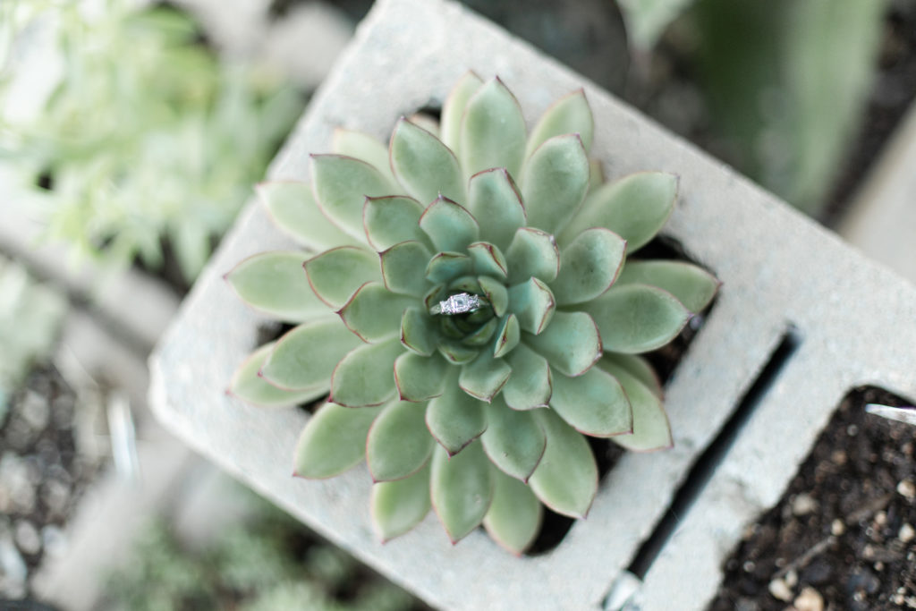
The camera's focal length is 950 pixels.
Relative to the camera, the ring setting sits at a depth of 314 mm.
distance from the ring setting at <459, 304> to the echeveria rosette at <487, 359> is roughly 31 mm
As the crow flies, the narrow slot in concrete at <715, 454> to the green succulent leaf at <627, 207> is 112 mm.
